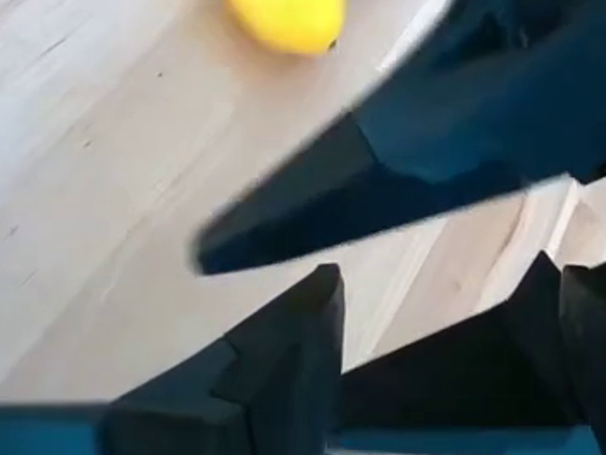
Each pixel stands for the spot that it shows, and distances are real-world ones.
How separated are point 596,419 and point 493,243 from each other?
289 mm

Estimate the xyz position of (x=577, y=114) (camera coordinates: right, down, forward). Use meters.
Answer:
(0.038, -0.016, 0.071)

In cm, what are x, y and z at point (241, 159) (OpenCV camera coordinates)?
(-2.9, -3.5, 28.9)

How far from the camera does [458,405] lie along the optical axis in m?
0.111

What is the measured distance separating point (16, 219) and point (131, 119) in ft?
0.209

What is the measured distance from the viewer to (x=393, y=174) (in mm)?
79

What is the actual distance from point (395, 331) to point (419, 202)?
24.8 cm

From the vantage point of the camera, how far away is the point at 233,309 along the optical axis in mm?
278

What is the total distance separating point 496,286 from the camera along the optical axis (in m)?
0.359

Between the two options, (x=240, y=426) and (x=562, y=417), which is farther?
(x=562, y=417)

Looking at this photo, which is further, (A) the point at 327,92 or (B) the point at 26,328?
(A) the point at 327,92

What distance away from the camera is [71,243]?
0.251m

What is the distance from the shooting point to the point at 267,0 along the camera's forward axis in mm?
276

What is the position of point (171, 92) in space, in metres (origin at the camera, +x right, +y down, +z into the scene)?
(-0.061, -0.065, 0.278)

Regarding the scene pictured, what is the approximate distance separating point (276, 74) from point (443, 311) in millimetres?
170

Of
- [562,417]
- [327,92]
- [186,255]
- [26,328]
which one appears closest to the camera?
[562,417]

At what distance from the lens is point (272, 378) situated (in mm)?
70

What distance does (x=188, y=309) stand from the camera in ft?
0.882

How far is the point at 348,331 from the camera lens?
0.305m

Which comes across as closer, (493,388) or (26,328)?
(493,388)

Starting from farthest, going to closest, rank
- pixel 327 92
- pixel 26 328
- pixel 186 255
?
pixel 327 92
pixel 186 255
pixel 26 328

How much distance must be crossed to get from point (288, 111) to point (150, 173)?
80mm

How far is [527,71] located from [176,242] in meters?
0.219
